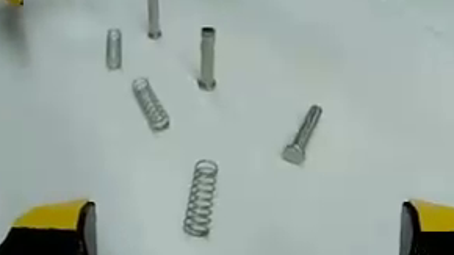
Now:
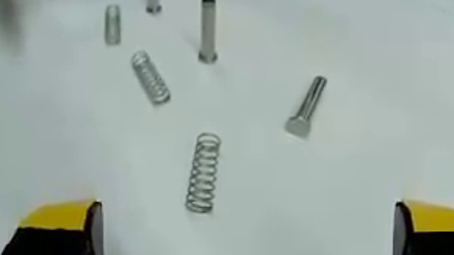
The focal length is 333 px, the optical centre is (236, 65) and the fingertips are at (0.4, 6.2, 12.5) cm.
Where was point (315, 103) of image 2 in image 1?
[311, 132]
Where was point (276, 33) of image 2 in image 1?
[273, 60]
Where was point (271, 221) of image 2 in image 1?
[266, 245]
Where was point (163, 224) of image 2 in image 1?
[161, 246]
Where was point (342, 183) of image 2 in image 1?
[336, 209]
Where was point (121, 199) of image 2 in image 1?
[120, 220]
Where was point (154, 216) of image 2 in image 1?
[152, 238]
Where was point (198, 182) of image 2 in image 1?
[195, 207]
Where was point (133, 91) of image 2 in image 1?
[134, 116]
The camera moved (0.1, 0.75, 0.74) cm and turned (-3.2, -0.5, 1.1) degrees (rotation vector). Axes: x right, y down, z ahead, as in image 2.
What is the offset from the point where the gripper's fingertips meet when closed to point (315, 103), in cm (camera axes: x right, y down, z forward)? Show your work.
Match in image 1: (311, 132)
Lens distortion: small
Corrected for the turn = (311, 132) rotated by (3.2, 0.5, -1.1) degrees = (314, 111)
Shift in y = 111 − 103 = 8 px, too small to triangulate
Estimated depth ≈ 25.0 cm
Right of the camera ≈ 6.1 cm
Down from the camera ≈ 3.0 cm
From the fingertips = (right, down, depth) − fingertips = (6.1, 3.0, 25.0) − (0.4, 6.2, 12.5) = (5.7, -3.2, 12.5) cm
Between the fingers? no
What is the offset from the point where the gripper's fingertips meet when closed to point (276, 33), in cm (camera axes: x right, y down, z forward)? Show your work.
Match in image 1: (273, 60)
Lens distortion: small
Corrected for the turn = (273, 60) rotated by (3.2, 0.5, -1.1) degrees = (276, 41)
Shift in y = 41 − 33 = 8 px, too small to triangulate
Estimated depth ≈ 33.5 cm
Right of the camera = (x − centre x) × depth ÷ focal length = (276 − 236) × 33.5 ÷ 333 = 4.0 cm
Down from the camera = (y − centre y) × depth ÷ focal length = (33 − 65) × 33.5 ÷ 333 = -3.2 cm
From the fingertips = (right, down, depth) − fingertips = (4.0, -3.2, 33.5) − (0.4, 6.2, 12.5) = (3.6, -9.4, 21.0) cm
Between the fingers? no
